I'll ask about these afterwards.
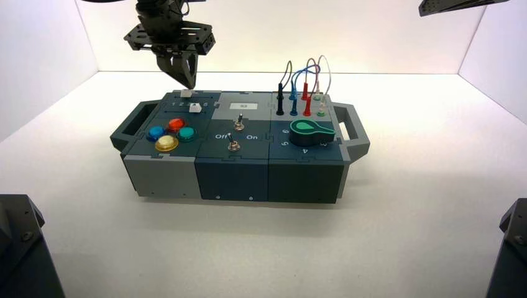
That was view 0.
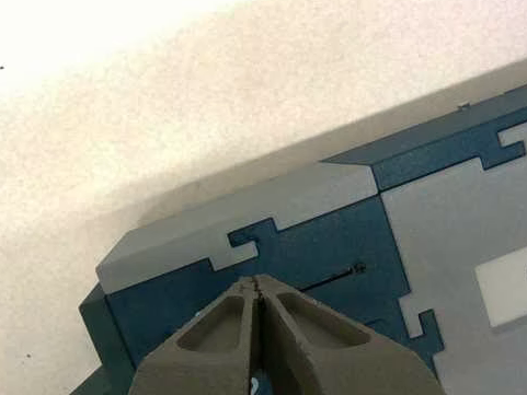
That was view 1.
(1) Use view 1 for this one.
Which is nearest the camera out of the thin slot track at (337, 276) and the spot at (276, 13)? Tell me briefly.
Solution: Looks like the thin slot track at (337, 276).
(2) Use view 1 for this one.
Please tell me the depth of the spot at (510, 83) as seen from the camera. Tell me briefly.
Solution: It's 26.5 centimeters away.
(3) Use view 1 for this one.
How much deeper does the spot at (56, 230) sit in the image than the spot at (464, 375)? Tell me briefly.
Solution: 6.1 centimeters.
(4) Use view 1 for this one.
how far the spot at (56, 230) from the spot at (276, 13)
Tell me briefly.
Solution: They're about 15.9 centimeters apart.
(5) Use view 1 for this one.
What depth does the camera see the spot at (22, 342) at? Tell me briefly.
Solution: Its depth is about 23.8 centimeters.
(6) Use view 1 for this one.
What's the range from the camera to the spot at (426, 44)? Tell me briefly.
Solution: I'd estimate 25.8 centimeters.
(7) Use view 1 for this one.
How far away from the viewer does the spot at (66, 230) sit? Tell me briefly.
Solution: Close to 23.7 centimeters.
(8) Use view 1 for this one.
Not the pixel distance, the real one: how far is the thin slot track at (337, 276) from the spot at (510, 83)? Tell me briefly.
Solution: My estimate is 17.0 centimeters.
